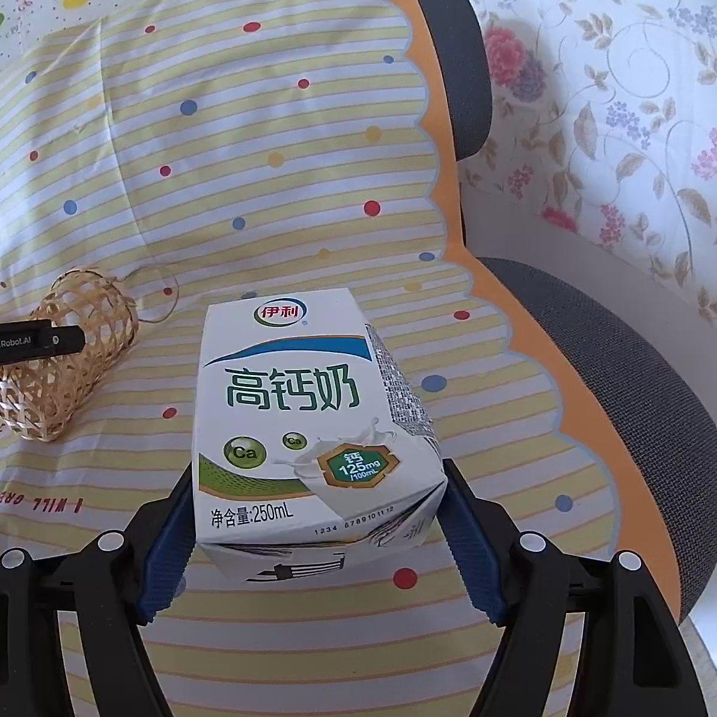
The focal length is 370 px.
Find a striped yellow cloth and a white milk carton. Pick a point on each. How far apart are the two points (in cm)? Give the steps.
Striped yellow cloth: pixel (250, 132), depth ≈ 26.5 cm
White milk carton: pixel (317, 466), depth ≈ 9.4 cm
Difference across the image ≈ 23.7 cm
Depth difference = 26.5 − 9.4 = 17.1 cm
Distance = √(difference across the image² + depth difference²) = √(23.7² + 17.1²) = 29.2 cm
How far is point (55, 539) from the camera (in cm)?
14.6
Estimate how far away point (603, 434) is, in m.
0.15
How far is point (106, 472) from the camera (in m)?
0.18
